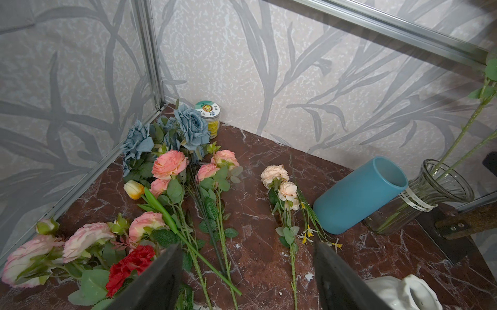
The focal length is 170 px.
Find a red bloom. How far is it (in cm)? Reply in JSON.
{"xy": [137, 261], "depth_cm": 26.9}
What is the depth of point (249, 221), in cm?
44.2
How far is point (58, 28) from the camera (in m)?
0.322
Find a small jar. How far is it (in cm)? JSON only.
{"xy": [209, 109], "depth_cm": 53.3}
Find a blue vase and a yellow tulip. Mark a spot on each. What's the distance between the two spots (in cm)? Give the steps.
Blue vase: pixel (359, 194), depth ≈ 35.9 cm
Yellow tulip: pixel (135, 190), depth ≈ 38.3 cm
Offset across the image ≈ 47.9 cm
Depth offset = 38.3 - 35.9 = 2.4 cm
Distance = √(offset across the image² + depth offset²) = √(47.9² + 2.4²) = 48.0 cm
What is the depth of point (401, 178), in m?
0.343
